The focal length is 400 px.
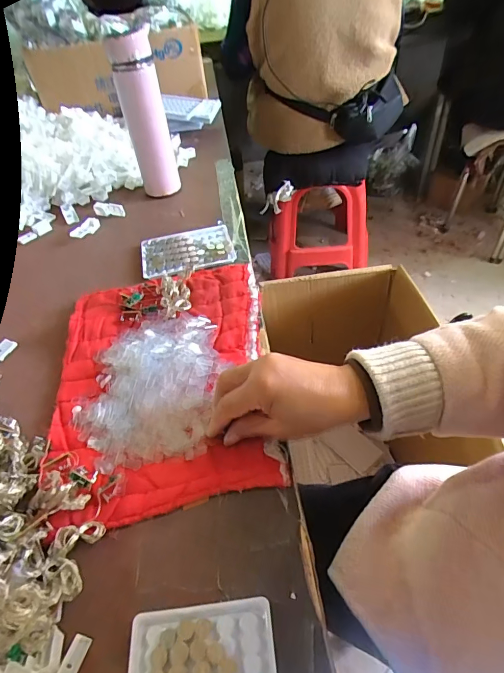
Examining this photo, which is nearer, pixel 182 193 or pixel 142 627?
pixel 142 627

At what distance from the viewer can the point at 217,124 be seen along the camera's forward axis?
35.49 inches

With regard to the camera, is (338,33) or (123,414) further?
(338,33)

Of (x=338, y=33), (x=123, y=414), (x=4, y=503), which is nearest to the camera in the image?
(x=4, y=503)

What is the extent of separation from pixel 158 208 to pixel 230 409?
0.48 meters

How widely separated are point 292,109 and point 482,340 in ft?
3.58

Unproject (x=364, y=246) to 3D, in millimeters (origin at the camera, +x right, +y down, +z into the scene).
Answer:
(445, -352, 1576)

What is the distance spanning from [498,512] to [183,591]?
280mm

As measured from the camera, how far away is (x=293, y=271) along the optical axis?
63.79 inches

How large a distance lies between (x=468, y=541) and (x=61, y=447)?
1.242 ft

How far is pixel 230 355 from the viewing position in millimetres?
432

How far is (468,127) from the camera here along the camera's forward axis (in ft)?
4.50

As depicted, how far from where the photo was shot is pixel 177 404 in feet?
1.29

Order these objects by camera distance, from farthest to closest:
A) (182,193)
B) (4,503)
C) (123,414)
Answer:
(182,193), (123,414), (4,503)

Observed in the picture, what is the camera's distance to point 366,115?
112.8 centimetres

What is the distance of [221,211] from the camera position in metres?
0.67

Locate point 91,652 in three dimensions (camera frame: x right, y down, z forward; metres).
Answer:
(-0.108, 0.214, 0.271)

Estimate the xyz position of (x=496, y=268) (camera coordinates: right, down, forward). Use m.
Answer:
(0.966, -0.269, 1.581)

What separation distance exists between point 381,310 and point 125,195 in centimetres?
60.9

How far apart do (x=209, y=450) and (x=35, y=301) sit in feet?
1.20

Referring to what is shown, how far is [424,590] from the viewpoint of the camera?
13.55 inches

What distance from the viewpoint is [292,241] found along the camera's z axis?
1500 mm

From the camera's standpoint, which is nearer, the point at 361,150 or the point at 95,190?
the point at 95,190
